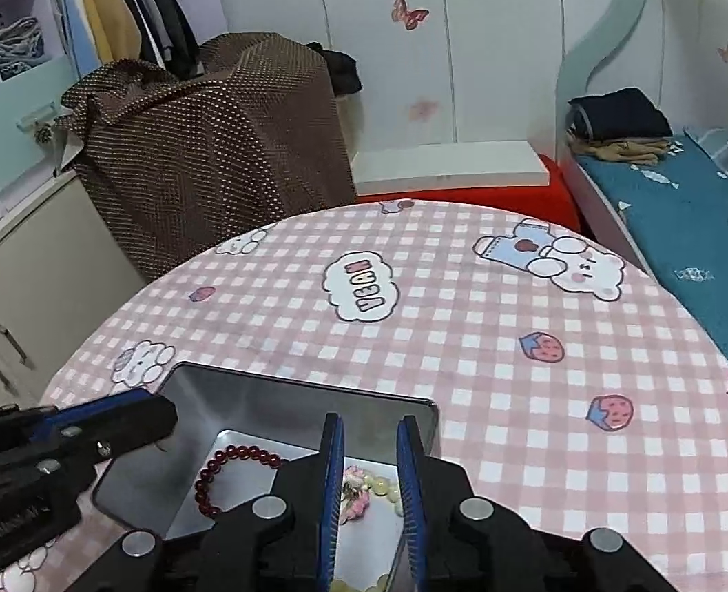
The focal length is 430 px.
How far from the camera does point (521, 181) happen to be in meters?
1.196

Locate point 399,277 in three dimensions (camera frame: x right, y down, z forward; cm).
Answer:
(3.0, -1.6, 35.5)

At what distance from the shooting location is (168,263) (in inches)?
39.36

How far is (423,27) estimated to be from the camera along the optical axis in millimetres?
1204

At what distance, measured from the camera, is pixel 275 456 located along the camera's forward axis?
0.758 feet

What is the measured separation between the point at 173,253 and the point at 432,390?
0.896 m

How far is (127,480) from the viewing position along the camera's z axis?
17.5cm

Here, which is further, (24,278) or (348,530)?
(24,278)

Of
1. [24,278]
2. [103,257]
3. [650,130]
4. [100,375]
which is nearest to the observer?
[100,375]

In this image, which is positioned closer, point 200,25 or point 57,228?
point 57,228

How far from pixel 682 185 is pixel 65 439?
54.14 inches

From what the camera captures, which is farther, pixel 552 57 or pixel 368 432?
pixel 552 57

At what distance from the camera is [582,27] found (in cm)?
108.7

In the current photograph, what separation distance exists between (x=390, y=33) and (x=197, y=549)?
4.914 ft

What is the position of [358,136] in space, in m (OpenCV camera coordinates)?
(-0.020, -0.583, 1.484)

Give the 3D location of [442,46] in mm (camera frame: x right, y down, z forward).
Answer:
(261, -841, 1236)

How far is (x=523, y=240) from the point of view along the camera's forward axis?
1.205ft

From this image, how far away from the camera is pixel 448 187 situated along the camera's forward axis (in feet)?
4.115

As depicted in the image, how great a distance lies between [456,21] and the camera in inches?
46.06

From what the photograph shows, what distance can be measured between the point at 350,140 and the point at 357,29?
16.52 inches

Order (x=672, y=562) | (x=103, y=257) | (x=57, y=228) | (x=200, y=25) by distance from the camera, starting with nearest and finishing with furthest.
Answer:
(x=672, y=562) → (x=57, y=228) → (x=103, y=257) → (x=200, y=25)

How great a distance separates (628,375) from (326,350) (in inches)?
8.31

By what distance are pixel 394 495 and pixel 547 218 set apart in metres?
1.182
